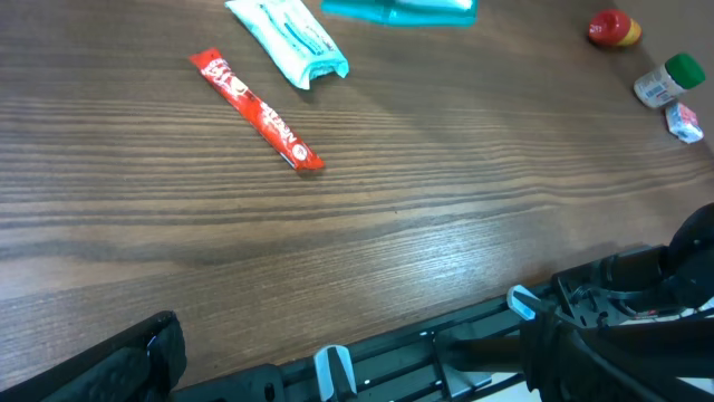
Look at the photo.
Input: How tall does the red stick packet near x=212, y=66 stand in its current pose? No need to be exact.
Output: approximately 2 centimetres
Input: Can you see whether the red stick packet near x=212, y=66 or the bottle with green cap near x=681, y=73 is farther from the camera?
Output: the bottle with green cap
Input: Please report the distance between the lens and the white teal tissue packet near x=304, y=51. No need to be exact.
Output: approximately 36 centimetres
